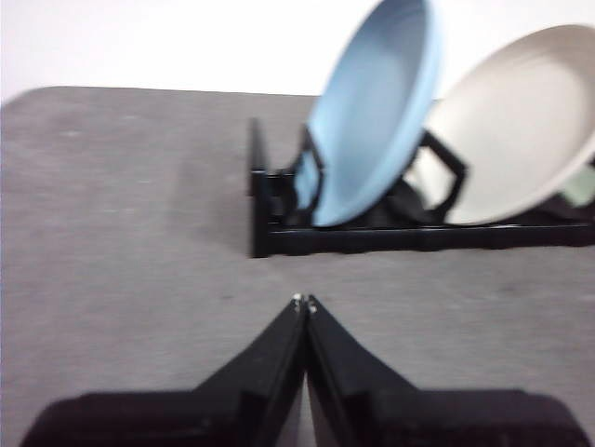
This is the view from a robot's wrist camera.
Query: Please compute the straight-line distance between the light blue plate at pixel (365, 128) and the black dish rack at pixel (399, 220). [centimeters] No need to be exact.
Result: approximately 9 cm
